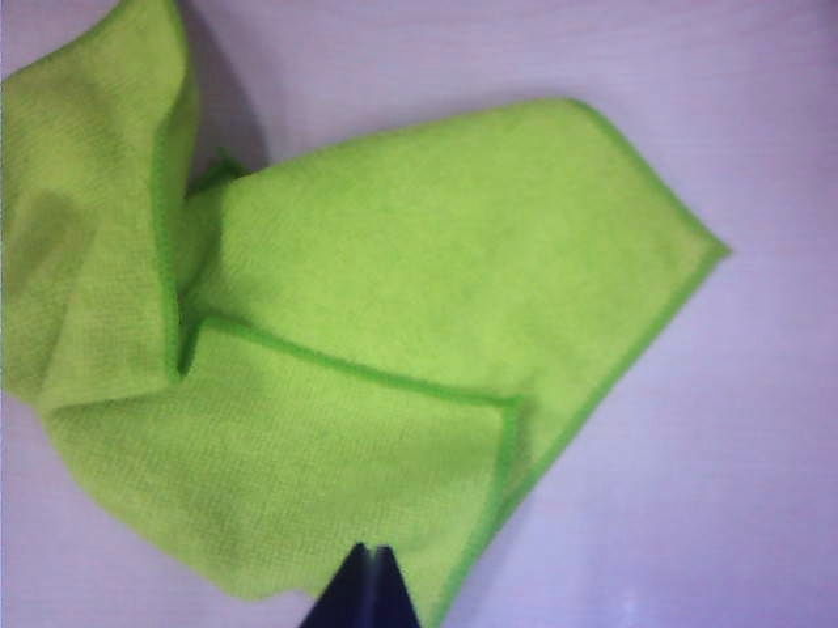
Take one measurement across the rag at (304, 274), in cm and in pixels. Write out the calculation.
Actual span ~ 23.4 cm
Opposite edges: (33, 64), (550, 465)
Span in pixels = sqrt((550 - 33)**2 + (465 - 64)**2) = 654 px
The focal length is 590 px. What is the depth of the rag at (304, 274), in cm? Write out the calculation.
Distance = focal length * actual span / span in pixels = 590 * 23.4 / 654 = 21.1 cm
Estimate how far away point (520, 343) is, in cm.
21.9
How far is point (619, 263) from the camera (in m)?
0.22
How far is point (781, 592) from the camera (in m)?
0.23
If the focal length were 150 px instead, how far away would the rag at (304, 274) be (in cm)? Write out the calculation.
Distance = focal length * actual span / span in pixels = 150 * 23.4 / 654 = 5.4 cm
